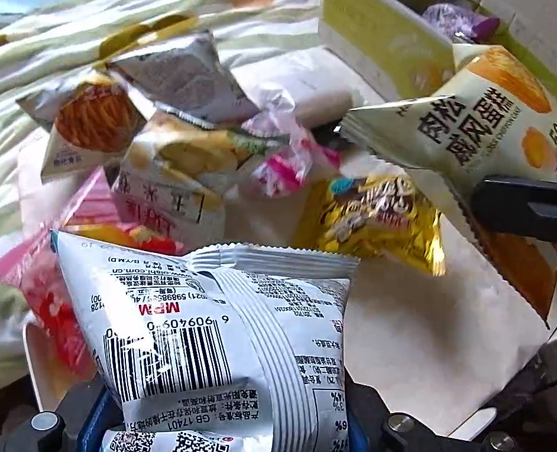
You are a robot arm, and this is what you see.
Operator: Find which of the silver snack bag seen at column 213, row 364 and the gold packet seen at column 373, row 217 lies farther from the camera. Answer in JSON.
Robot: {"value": "gold packet"}
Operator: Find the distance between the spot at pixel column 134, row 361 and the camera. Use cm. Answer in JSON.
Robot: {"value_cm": 7.1}
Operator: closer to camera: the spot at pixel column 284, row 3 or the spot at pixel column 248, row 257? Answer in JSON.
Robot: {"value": "spot at pixel column 248, row 257"}
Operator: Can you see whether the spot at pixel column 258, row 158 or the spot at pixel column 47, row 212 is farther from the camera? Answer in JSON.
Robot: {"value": "spot at pixel column 47, row 212"}
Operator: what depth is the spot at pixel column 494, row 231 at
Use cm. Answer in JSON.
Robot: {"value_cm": 10.7}
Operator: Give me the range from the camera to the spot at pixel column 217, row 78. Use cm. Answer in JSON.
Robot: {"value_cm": 29.8}
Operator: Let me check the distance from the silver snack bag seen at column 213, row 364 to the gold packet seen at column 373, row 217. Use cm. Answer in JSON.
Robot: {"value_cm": 19.4}
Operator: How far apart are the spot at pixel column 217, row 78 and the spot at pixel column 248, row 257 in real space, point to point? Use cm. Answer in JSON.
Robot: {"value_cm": 23.6}
